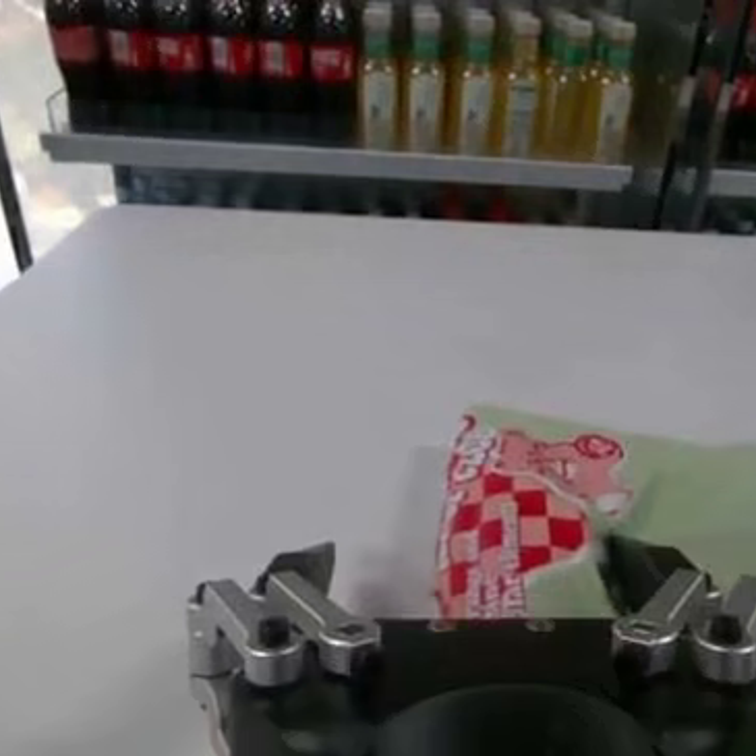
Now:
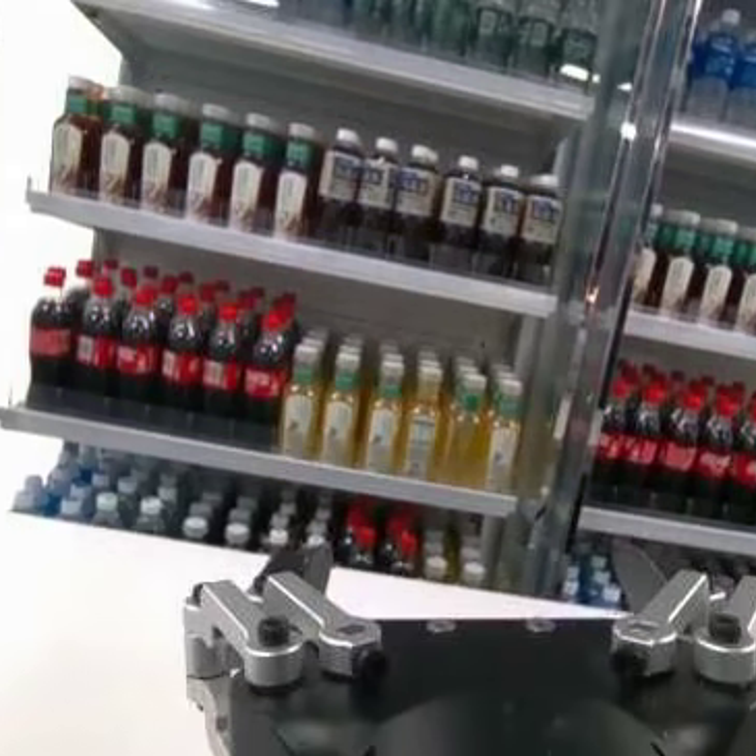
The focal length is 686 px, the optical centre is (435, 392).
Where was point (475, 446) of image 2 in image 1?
[582, 110]
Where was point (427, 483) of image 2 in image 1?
[531, 162]
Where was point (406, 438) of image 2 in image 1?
[504, 109]
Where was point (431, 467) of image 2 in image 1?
[534, 142]
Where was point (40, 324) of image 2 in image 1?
[57, 21]
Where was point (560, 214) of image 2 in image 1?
out of view
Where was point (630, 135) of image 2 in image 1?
out of view
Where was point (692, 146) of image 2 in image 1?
out of view
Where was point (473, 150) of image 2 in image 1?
out of view
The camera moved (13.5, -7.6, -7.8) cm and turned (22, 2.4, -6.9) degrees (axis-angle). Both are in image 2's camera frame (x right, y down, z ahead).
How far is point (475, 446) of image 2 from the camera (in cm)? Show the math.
Same point in image 1: (582, 110)
Lens distortion: small
With the camera's turn undone = (582, 110) rotated by (-22, -2.4, 6.9) degrees = (558, 404)
Disparity in x = 558 - 475 = 83 px
Pixels from centre = 558 - 435 = 123 px
Depth = (focal length * move right - pixels from centre * move ahead) / disparity = (686 * 13.5 - 123 * (-7.8)) / 83 = (9261 - (-959.4)) / 83 = 10220.4 / 83 = 123.1 cm
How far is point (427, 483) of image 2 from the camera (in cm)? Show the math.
Same point in image 1: (531, 162)
Lens distortion: small
With the camera's turn undone = (531, 162) rotated by (-22, -2.4, 6.9) degrees = (508, 444)
Disparity in x = 508 - 427 = 81 px
Pixels from centre = 508 - 435 = 73 px
Depth = (focal length * move right - pixels from centre * move ahead) / disparity = (686 * 13.5 - 73 * (-7.8)) / 81 = (9261 - (-569.4)) / 81 = 9830.4 / 81 = 121.4 cm
